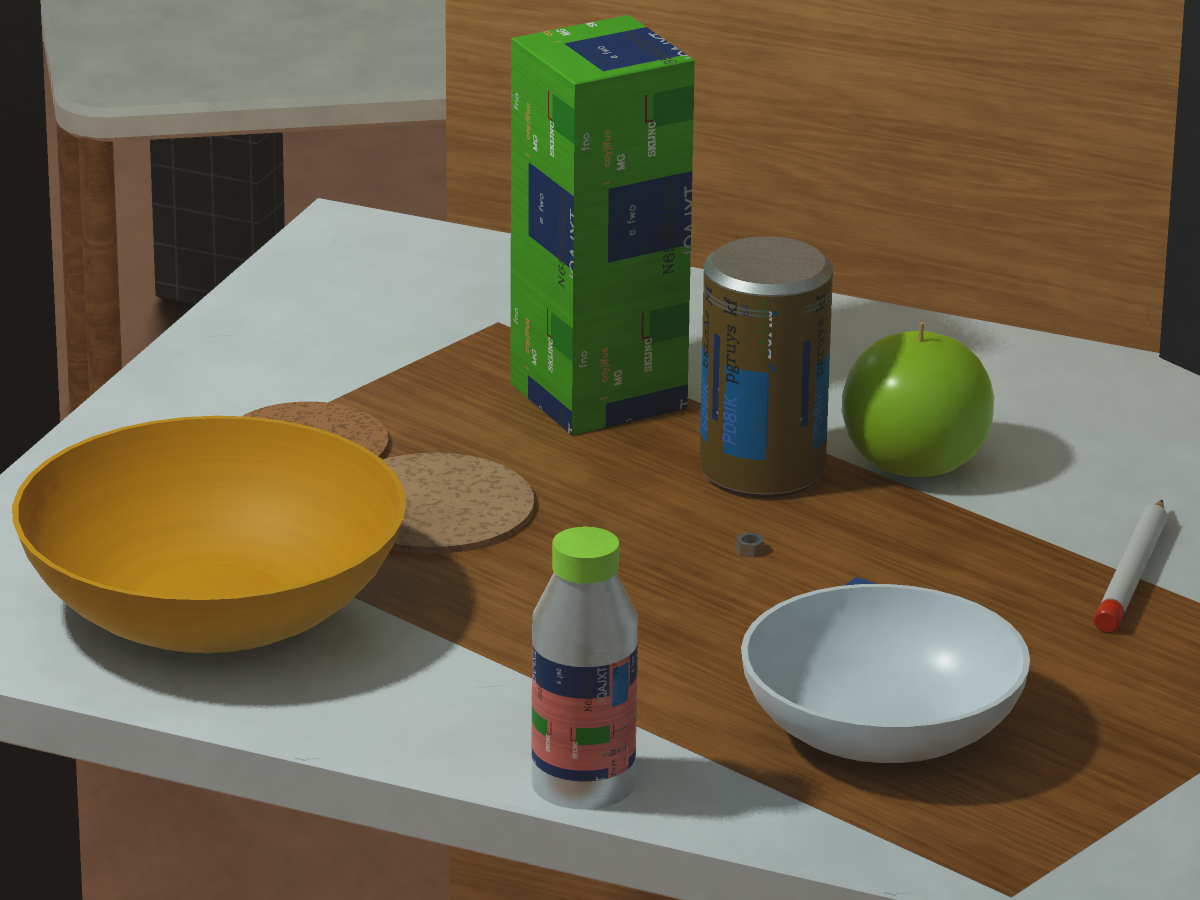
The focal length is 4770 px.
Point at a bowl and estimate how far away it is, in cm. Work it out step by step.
Pixel: (884, 670)
Edge pixels: (744, 673), (1027, 673)
Span in pixels = 1027 - 744 = 283 px
True span: about 13.4 cm
Distance = focal length * true span / span in pixels = 4770 * 13.4 / 283 = 225.9 cm
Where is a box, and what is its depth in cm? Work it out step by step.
Pixel: (601, 222)
Edge pixels: (601, 428), (603, 20)
Span in pixels = sqrt((603 - 601)^2 + (428 - 20)^2) = 408 px
True span: about 21.6 cm
Distance = focal length * true span / span in pixels = 4770 * 21.6 / 408 = 252.5 cm
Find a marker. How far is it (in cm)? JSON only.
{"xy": [1130, 568], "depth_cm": 237.9}
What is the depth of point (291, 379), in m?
2.585
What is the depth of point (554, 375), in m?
2.530
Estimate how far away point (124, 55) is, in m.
3.931
